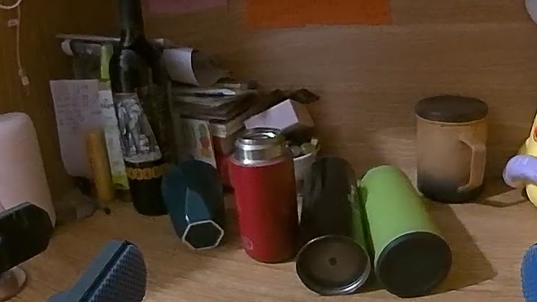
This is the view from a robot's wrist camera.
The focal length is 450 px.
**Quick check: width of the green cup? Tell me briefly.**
The green cup measures 6 centimeters across.

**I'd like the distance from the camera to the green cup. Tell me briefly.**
The distance between the lens and the green cup is 36 centimeters.

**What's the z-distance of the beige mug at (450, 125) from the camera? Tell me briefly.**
The z-distance from the camera to the beige mug at (450, 125) is 50 centimeters.

